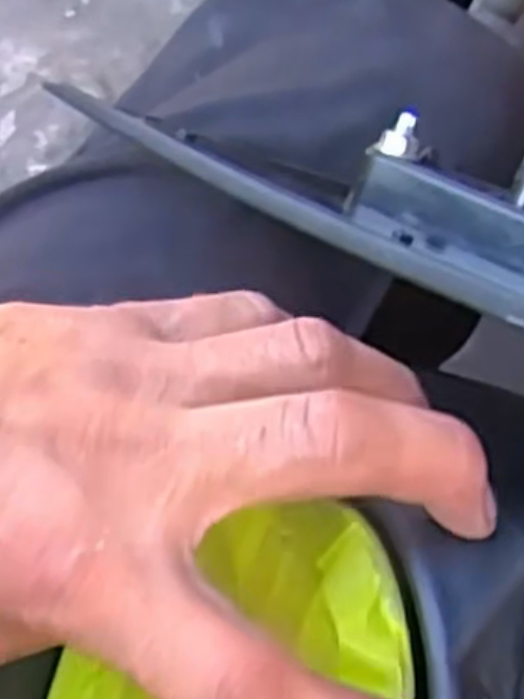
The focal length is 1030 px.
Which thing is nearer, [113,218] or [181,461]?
[181,461]

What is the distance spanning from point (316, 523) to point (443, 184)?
10.0 cm

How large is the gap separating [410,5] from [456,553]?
0.214 metres

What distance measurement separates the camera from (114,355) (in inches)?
9.43

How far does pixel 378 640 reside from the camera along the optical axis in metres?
0.241

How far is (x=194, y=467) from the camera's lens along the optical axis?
21.8 cm

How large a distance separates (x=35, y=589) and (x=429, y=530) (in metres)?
0.095

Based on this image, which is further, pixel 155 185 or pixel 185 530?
pixel 155 185

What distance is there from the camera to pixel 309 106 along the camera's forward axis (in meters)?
0.353

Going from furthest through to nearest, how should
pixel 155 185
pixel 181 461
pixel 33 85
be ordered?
pixel 33 85, pixel 155 185, pixel 181 461

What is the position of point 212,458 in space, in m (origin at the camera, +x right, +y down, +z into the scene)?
(-0.010, 0.022, 0.216)

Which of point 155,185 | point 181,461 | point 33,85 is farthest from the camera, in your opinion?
point 33,85

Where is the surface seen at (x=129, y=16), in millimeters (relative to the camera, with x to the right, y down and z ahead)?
(-110, -277, 825)

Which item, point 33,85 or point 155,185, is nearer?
point 155,185

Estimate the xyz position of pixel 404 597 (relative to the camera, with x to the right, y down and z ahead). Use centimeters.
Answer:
(3.3, 5.6, 24.8)

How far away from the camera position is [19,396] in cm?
23.1

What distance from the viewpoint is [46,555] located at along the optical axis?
0.691 ft

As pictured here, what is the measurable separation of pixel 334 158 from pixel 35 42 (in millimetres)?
550

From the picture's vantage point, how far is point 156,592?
0.698ft

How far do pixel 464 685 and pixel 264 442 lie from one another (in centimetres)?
7.1

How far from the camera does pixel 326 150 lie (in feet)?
1.140

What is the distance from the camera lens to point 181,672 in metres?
0.207

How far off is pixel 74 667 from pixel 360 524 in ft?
0.382
